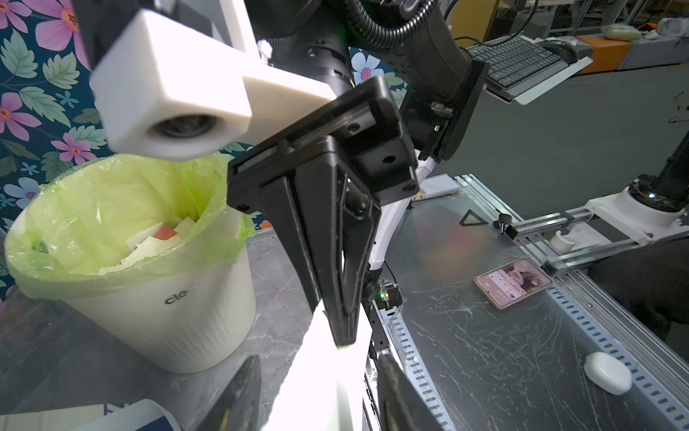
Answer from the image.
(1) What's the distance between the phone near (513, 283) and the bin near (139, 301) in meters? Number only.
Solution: 0.718
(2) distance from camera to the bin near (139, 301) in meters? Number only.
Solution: 0.275
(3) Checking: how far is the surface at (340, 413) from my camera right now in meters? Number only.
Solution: 0.100
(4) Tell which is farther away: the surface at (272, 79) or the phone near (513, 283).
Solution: phone near (513, 283)
